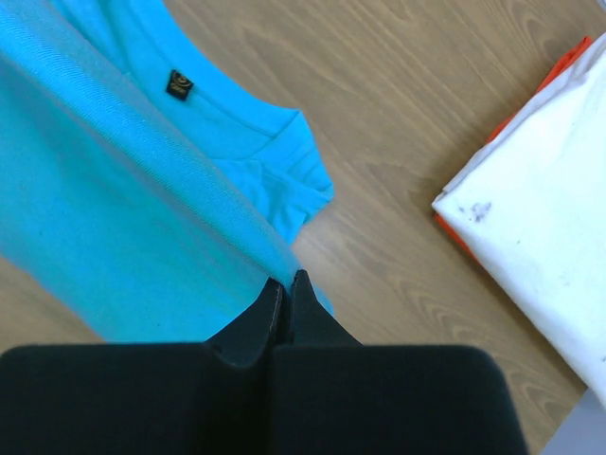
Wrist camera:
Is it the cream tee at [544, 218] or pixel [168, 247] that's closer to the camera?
pixel [168, 247]
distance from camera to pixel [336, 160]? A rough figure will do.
285 mm
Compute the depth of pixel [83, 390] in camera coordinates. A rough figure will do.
31 mm
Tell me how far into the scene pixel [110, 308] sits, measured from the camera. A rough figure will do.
233 mm
